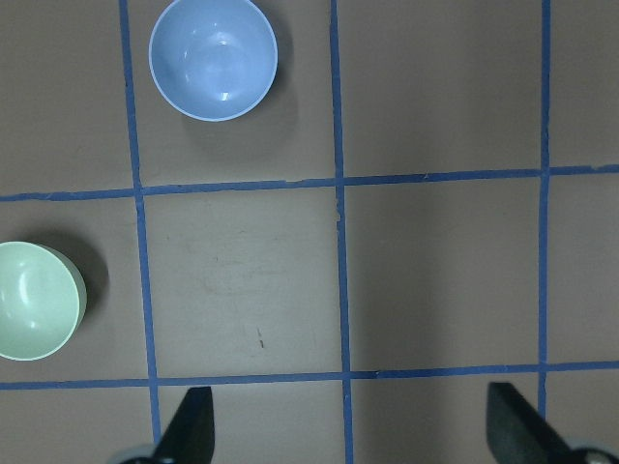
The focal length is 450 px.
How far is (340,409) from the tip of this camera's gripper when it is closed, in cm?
43.2

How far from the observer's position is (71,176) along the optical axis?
53.9 centimetres

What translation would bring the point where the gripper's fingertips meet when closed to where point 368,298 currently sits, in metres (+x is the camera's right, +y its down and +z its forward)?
(0.057, 0.021, 0.385)

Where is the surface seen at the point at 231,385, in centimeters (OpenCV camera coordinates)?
(-10.0, 18.9, 56.0)

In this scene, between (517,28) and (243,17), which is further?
(517,28)

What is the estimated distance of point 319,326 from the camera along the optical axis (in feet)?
1.807

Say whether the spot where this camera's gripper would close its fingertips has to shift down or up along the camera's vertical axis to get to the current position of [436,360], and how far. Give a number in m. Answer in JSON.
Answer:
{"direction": "down", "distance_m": 0.098}

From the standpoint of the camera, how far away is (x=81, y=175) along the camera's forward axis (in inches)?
21.19

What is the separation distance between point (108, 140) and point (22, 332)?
250 millimetres

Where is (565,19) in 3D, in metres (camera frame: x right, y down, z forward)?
(0.288, -0.244, 0.508)

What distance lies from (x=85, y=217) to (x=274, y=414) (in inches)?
13.19

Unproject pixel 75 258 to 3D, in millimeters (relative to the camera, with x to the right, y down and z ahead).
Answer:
(-289, 30, 549)

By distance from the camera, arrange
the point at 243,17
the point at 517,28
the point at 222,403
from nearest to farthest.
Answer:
the point at 243,17 < the point at 517,28 < the point at 222,403

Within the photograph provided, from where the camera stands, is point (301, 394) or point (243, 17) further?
point (301, 394)

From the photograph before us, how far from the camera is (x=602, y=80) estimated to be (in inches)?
20.25

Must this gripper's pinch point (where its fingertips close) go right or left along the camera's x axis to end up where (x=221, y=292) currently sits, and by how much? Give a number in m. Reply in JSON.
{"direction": "left", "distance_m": 0.123}

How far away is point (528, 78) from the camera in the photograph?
516mm

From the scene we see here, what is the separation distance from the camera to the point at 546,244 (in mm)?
534

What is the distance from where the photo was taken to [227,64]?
1.678 ft

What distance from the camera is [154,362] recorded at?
0.560 metres

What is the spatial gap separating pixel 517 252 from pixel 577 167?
12.0cm

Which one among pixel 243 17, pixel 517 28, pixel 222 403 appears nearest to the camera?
pixel 243 17

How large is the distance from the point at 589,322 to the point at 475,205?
0.202 metres

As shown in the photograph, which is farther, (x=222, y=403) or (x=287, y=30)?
(x=222, y=403)

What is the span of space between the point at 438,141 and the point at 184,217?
315 mm

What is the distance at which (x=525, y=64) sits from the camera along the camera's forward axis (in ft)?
1.687

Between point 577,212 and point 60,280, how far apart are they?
2.044 feet
